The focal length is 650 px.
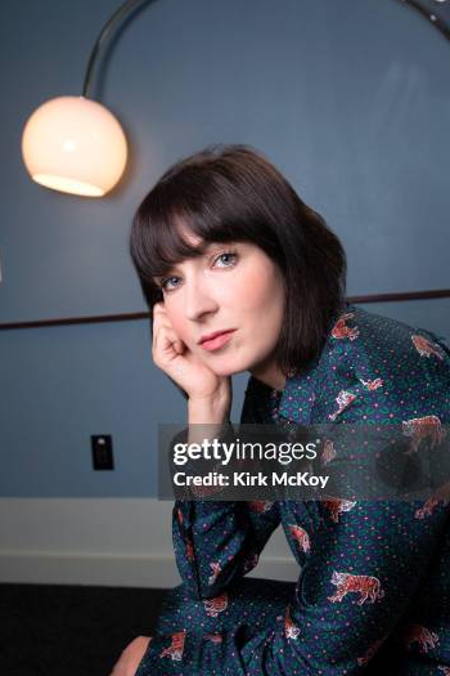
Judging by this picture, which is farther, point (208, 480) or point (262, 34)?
point (262, 34)

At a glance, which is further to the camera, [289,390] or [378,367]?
[289,390]

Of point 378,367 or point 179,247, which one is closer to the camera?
point 378,367

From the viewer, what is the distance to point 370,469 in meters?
0.84

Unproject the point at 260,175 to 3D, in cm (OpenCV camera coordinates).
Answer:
(6, -26, 104)

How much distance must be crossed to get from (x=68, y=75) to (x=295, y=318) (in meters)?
1.71

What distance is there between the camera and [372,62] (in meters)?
2.07

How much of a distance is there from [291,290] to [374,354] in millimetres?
218

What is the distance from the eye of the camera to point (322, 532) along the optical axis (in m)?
0.90

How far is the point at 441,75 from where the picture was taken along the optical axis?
79.7 inches

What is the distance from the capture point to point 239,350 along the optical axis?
3.50 feet

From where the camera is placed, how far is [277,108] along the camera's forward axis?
2164mm

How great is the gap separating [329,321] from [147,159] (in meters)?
1.42

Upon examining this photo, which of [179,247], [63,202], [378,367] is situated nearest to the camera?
[378,367]

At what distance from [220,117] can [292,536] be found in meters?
1.54

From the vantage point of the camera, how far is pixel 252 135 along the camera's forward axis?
7.20 ft

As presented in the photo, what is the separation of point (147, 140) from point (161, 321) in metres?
1.20

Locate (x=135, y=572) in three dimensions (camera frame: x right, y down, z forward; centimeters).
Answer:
(-34, 89, 246)

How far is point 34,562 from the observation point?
255 cm

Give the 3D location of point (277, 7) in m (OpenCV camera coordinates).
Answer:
(0.17, -1.09, 2.13)

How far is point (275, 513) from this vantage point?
1.26m

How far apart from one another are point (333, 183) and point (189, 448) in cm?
126

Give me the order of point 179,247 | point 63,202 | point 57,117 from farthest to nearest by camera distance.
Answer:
point 63,202, point 57,117, point 179,247
